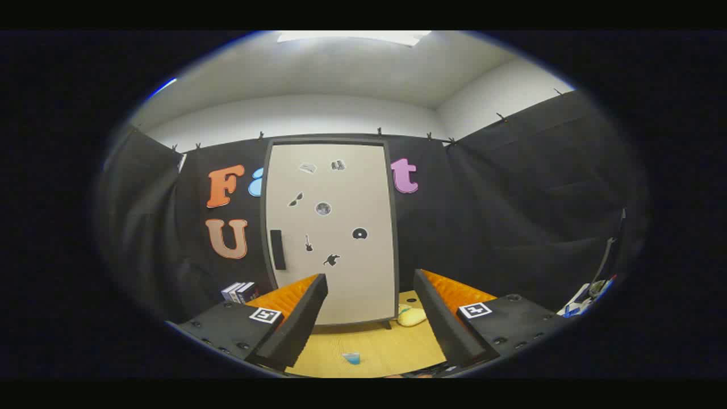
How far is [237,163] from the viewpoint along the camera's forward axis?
1.011m

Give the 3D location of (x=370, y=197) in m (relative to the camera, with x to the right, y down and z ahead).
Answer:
(0.010, -0.051, 0.569)

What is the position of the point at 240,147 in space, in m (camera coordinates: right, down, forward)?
(-0.932, -0.544, 1.054)

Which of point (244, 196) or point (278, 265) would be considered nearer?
point (278, 265)

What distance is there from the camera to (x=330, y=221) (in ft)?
1.762

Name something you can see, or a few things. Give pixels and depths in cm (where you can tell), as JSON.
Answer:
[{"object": "wooden table", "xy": [392, 346]}, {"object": "dark vertical handle", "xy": [277, 249], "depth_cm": 47.7}, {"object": "tall cabinet", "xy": [332, 227], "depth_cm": 53.6}]

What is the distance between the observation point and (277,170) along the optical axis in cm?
51.3

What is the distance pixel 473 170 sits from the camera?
1.172m

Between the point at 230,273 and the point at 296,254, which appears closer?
the point at 296,254

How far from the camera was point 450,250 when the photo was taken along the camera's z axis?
1186mm

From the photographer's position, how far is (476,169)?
1150 mm

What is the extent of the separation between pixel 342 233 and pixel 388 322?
481mm

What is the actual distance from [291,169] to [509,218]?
3.963 feet

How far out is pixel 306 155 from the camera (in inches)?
21.24

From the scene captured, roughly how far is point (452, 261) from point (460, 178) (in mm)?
709

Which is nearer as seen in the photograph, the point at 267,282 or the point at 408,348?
the point at 408,348

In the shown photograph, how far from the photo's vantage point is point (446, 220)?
121.3cm

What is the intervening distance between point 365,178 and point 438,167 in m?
0.926
